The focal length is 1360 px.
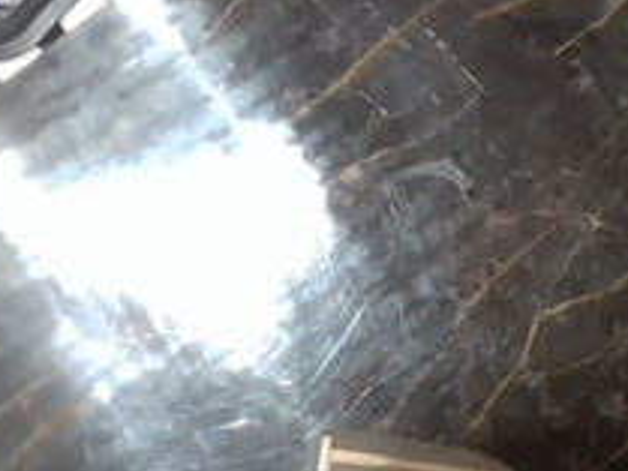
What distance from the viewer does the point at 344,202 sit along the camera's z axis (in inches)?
17.14

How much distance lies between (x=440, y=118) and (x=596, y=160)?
2.01 inches

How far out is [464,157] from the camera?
437mm

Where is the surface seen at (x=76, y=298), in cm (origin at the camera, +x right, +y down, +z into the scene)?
(-7.6, 2.0, 43.1)

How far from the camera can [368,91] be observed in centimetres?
43.8

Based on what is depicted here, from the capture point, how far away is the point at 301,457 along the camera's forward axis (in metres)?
0.428

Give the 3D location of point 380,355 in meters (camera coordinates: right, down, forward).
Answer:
(0.021, 0.038, 0.431)

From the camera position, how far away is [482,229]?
0.435 meters

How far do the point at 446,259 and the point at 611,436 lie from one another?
7.7cm

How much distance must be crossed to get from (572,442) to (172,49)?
178 millimetres

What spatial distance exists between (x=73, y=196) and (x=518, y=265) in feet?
0.470

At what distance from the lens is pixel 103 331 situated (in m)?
0.430

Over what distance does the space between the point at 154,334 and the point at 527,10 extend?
157 millimetres

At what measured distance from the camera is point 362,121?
1.436 feet

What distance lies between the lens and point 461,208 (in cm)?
43.6

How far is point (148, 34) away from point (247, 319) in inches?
3.79

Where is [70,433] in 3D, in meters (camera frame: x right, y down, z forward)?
(-0.078, 0.063, 0.427)

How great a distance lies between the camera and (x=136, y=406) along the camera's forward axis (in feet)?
1.405
